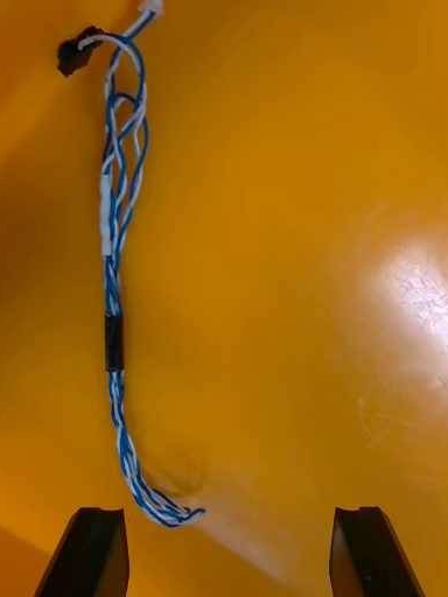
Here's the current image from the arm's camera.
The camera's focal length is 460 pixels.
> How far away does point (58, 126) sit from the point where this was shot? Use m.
0.131
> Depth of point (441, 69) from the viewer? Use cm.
13.4
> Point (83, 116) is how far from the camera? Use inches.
5.2
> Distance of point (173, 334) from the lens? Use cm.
15.2
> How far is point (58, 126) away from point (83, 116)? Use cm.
0.8
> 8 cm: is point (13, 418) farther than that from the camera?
Yes
